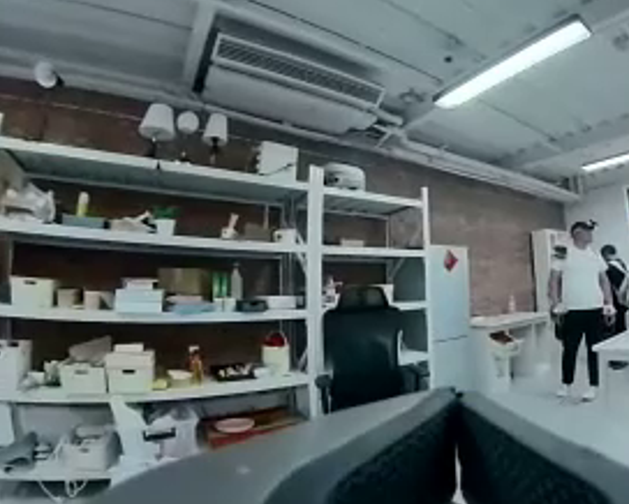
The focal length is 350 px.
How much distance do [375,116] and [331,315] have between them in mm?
1595

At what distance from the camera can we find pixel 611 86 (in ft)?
6.651

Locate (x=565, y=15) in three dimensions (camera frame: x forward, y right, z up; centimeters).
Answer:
(148.3, 145.1, 151.5)

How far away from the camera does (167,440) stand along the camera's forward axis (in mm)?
1787

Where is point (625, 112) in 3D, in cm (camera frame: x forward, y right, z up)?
(233.1, 297.5, 140.4)

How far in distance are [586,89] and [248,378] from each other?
347.0cm

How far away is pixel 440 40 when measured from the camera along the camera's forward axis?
2.030 m

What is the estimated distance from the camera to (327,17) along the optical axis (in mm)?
1994

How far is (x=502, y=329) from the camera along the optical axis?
3080 mm

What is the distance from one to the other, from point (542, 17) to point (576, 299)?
7.811 feet

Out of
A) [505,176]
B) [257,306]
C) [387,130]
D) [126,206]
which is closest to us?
[257,306]

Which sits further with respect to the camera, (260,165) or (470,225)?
(470,225)

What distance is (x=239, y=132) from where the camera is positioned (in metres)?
2.822

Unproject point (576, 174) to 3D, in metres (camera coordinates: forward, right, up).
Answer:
(4.170, 3.914, 1.171)

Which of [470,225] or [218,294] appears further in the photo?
[470,225]

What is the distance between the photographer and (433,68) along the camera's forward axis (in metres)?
2.361

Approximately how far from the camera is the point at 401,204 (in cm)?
267.5

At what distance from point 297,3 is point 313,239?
4.877 ft

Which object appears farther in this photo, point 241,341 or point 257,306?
point 241,341

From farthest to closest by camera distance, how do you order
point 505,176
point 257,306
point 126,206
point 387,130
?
point 505,176 → point 387,130 → point 126,206 → point 257,306

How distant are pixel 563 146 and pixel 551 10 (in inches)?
85.27

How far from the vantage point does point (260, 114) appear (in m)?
2.773

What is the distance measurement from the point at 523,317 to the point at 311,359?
96.72 inches
